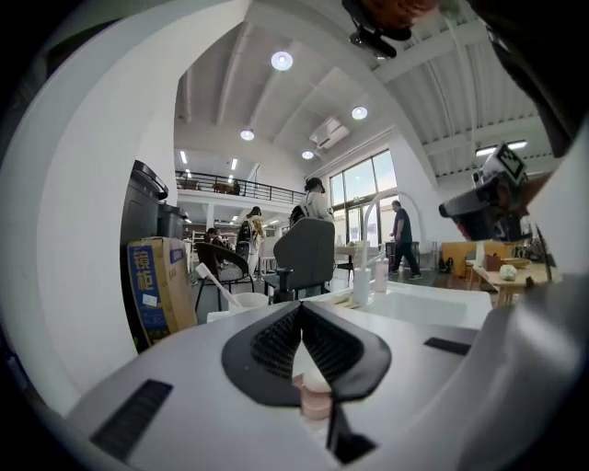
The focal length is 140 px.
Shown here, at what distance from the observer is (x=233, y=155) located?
16.330 feet

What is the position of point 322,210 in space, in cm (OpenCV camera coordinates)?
(27.7, -25.7, 144.5)

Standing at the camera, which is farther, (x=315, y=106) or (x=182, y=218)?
(x=315, y=106)

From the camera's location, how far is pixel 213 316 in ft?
0.859

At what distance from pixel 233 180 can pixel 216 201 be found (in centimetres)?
125.5

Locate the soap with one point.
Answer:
[310, 376]

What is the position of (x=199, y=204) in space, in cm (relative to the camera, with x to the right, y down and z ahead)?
(-366.1, -112.6, 457.6)

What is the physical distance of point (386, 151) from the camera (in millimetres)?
4290

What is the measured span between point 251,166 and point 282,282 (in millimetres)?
6514

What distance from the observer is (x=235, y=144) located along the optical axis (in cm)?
486.9

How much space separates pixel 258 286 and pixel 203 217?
13.977 ft

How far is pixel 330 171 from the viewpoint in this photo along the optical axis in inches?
247.41

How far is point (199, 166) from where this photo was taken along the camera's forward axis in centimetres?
461.8

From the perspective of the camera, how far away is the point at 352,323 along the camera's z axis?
0.222 feet

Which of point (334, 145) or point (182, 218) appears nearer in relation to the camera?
point (182, 218)

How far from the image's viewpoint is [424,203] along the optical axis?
3228 mm

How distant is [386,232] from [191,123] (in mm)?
8473

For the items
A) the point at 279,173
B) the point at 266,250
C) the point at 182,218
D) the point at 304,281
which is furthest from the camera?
the point at 279,173
